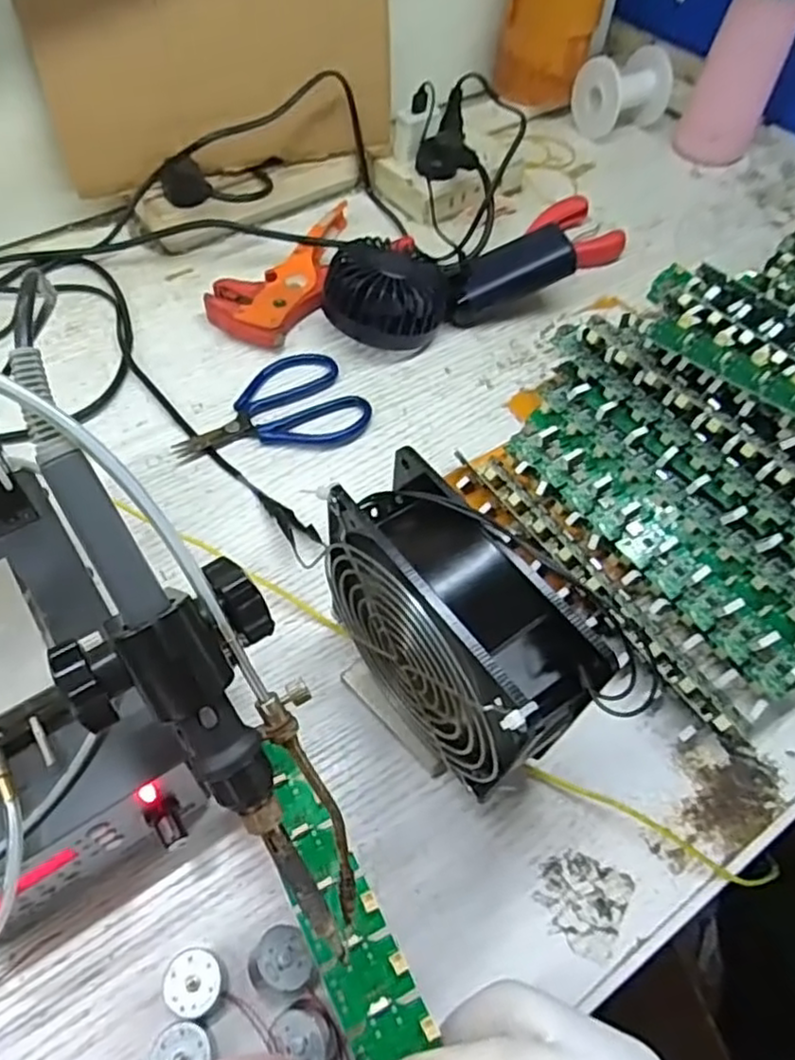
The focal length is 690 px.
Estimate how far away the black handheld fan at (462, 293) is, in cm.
50.5
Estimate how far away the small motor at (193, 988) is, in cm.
27.8
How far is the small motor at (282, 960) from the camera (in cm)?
28.0
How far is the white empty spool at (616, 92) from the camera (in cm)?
65.7
